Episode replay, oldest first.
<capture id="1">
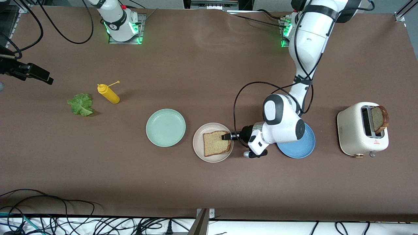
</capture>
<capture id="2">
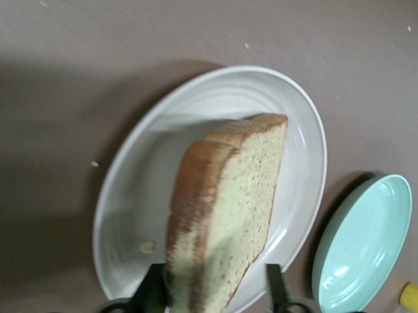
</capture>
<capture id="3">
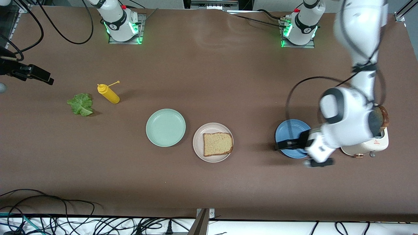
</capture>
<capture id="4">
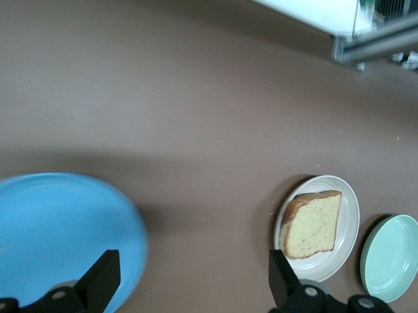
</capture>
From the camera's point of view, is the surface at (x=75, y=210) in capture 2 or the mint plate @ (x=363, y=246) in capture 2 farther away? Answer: the mint plate @ (x=363, y=246) in capture 2
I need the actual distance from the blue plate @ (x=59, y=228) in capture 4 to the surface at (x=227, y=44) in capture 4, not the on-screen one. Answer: about 33.3 cm
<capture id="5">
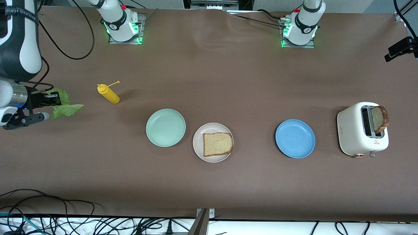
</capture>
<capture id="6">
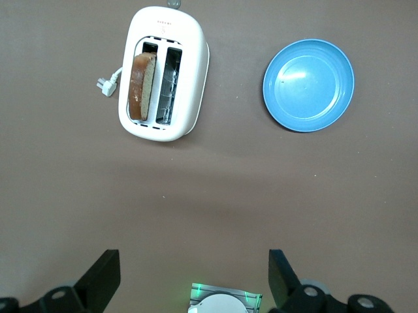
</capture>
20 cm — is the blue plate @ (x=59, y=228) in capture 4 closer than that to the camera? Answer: nope
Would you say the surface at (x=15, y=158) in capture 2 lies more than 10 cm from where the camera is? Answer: yep
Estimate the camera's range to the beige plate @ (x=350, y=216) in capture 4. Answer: about 49.4 cm
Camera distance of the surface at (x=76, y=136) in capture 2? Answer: about 19.1 cm
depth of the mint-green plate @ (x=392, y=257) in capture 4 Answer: about 58.3 cm
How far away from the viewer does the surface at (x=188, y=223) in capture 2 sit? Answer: about 12.9 cm
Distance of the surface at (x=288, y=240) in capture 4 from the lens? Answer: about 40.7 cm
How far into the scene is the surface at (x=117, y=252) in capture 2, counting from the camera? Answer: about 21.4 cm
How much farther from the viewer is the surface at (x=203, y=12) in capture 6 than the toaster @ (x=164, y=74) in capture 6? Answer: about 11.7 cm
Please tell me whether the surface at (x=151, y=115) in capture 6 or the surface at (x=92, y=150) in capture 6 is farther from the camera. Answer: the surface at (x=92, y=150) in capture 6
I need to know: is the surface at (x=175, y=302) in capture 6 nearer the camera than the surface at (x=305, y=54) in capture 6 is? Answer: nope
